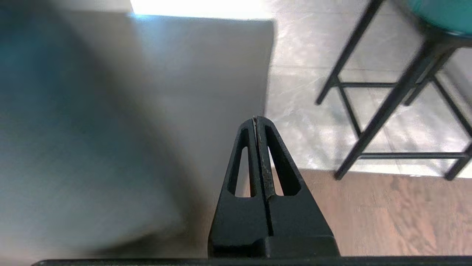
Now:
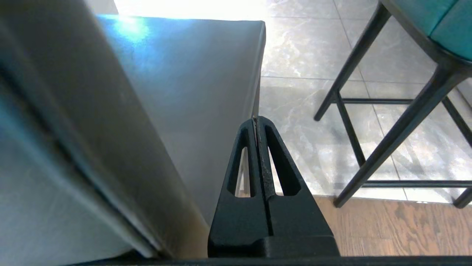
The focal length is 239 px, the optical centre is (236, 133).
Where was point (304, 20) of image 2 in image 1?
[306, 14]
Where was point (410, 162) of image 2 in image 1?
[405, 141]
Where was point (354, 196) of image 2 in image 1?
[352, 170]
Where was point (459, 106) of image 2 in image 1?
[451, 92]
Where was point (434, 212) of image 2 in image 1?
[426, 184]
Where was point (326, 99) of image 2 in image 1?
[326, 85]
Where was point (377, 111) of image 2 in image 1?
[374, 96]
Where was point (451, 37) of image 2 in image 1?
[431, 11]
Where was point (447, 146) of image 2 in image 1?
[439, 127]
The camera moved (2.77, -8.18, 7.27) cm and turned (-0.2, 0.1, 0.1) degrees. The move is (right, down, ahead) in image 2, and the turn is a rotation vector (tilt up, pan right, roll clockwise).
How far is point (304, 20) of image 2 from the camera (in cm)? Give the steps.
Match in image 1: (306, 14)
Lens distortion: small
With the camera's turn undone = (306, 14) rotated by (0.2, -0.1, -0.1) degrees = (305, 13)
Disparity in y = 13 − 20 = -7 px, too small to triangulate
Depth by eye ≈ 153.7 cm
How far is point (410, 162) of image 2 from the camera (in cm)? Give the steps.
Match in image 1: (405, 141)
Lens distortion: small
With the camera's turn undone = (405, 141) rotated by (0.2, -0.1, -0.1) degrees = (404, 140)
Disparity in y = 140 − 162 = -22 px
Pixels from centre = 140 − 133 = 7 px
Depth = (focal length × move down − pixels from centre × move ahead) / disparity = (239 × (-8.18) − 7 × 7.27) / (-22) = (-1955.02 − 50.89) / (-22) = -2005.91 / (-22) = 91.2 cm
